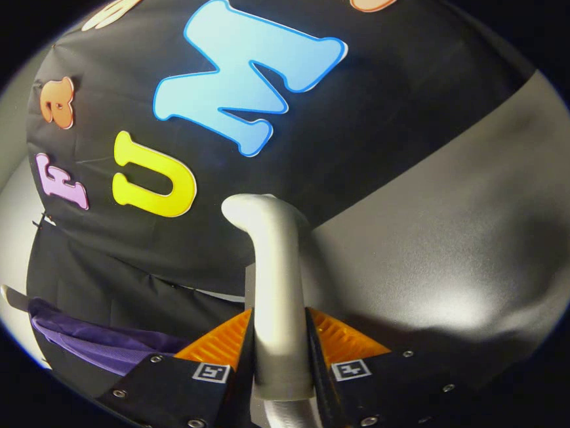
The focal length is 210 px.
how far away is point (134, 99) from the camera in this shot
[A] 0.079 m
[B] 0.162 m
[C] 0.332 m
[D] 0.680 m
C

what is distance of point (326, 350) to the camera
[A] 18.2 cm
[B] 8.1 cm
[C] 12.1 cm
B

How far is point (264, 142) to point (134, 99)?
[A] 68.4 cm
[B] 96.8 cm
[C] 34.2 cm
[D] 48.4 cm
C

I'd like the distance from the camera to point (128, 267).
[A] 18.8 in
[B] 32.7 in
B

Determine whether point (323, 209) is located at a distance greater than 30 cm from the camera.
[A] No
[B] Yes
B

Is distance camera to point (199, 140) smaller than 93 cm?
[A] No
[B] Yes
B

